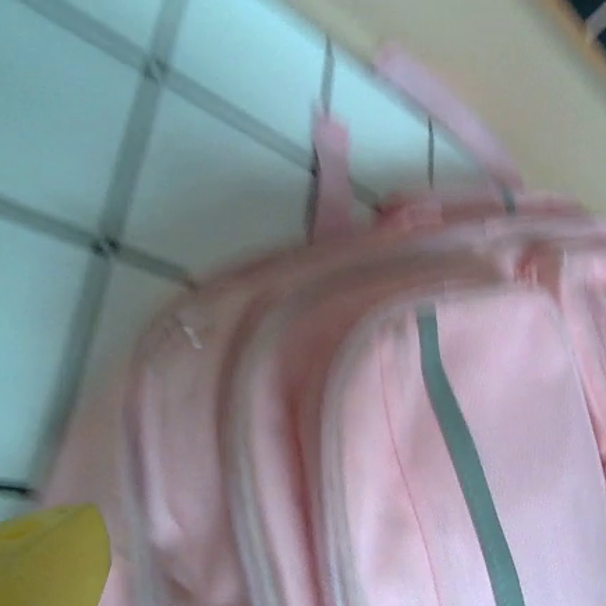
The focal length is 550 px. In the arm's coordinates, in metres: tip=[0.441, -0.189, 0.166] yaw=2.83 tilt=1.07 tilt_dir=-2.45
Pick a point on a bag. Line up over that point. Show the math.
Bag: pixel (361, 457)
Spot straight below the gripper: (122, 540)
Error right in the image: about 0.052 m
Error up in the image: about 0.025 m
Image right, in the arm's axes = (cos(yaw), sin(yaw)) = (cos(2.83), sin(2.83)) = (-0.952, 0.307)
Image up, in the arm's axes = (-sin(yaw), cos(yaw)) = (-0.307, -0.952)
Move = error right * image right + error up * image up = 0.052 * (-0.952, 0.307) + 0.025 * (-0.307, -0.952) = (-0.057, -0.008) m
Target = tip + move = (0.441, -0.189) + (-0.057, -0.008) = (0.384, -0.197) m
Length of the move = sqrt((-0.057)^2 + (-0.008)^2) = 0.058 m
Lined up before moving (within 0.02 m)? 0.058 >= 0.02, so no
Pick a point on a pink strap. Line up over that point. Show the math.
Pink strap: pixel (394, 66)
Spot straight below the gripper: (122, 540)
Error right in the image: about 0.150 m
Error up in the image: about 0.325 m
Image right, in the arm's axes = (cos(yaw), sin(yaw)) = (cos(2.83), sin(2.83)) = (-0.952, 0.307)
Image up, in the arm's axes = (-sin(yaw), cos(yaw)) = (-0.307, -0.952)
Move = error right * image right + error up * image up = 0.150 * (-0.952, 0.307) + 0.325 * (-0.307, -0.952) = (-0.243, -0.263) m
Target = tip + move = (0.441, -0.189) + (-0.243, -0.263) = (0.198, -0.452) m
Length of the move = sqrt((-0.243)^2 + (-0.263)^2) = 0.358 m
Lined up before moving (within 0.02 m)? 0.358 >= 0.02, so no
